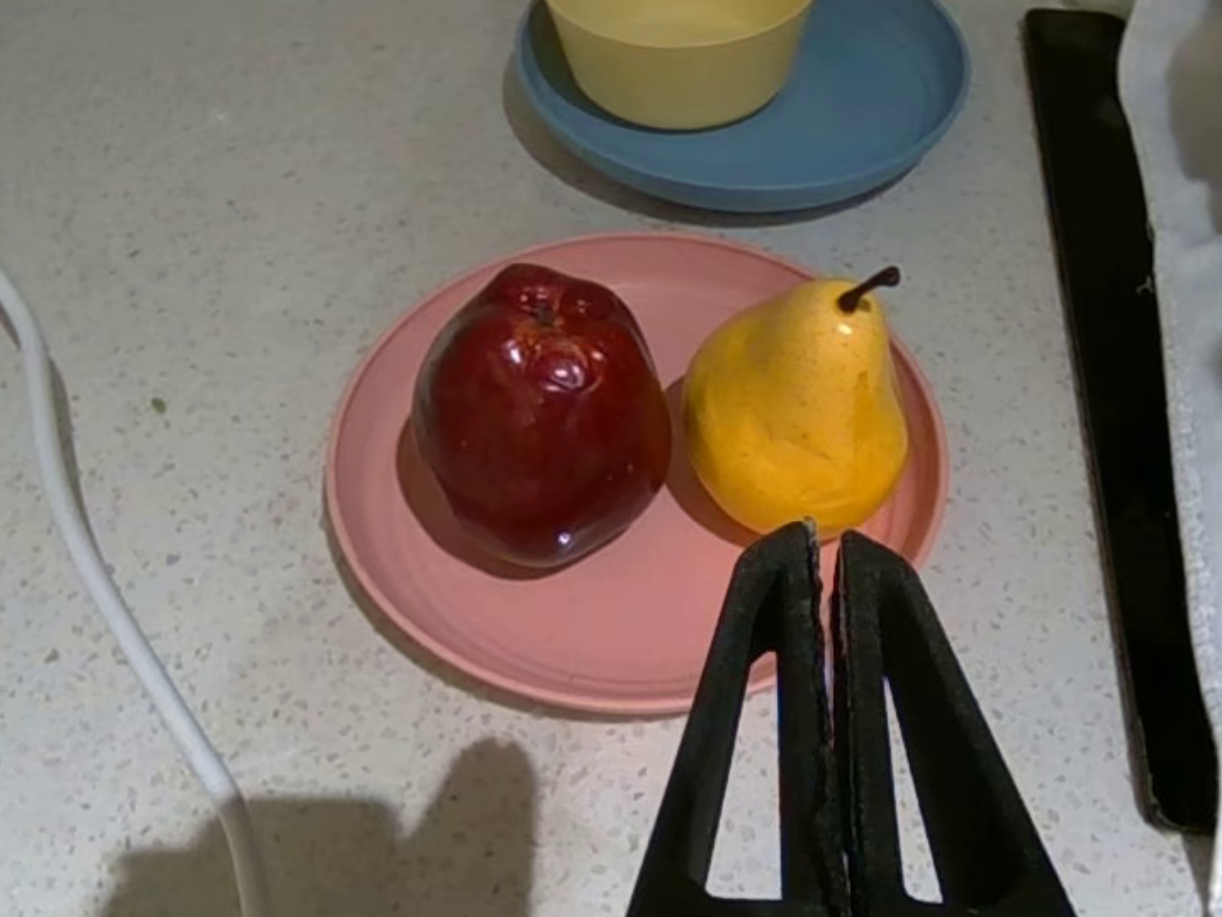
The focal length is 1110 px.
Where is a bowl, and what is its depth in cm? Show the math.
Pixel: (674, 53)
Edge pixels: (567, 61), (793, 61)
Size in the image = 793 - 567 = 226 px
Physical size ~ 9.5 cm
Depth = focal length * physical size / size in the image = 1110 * 9.5 / 226 = 46.7 cm
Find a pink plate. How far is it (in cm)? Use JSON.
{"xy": [584, 639], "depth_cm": 33.3}
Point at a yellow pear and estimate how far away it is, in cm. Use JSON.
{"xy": [795, 418], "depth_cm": 31.2}
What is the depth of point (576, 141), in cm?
43.9
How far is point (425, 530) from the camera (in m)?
0.344
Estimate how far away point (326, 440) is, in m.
0.342
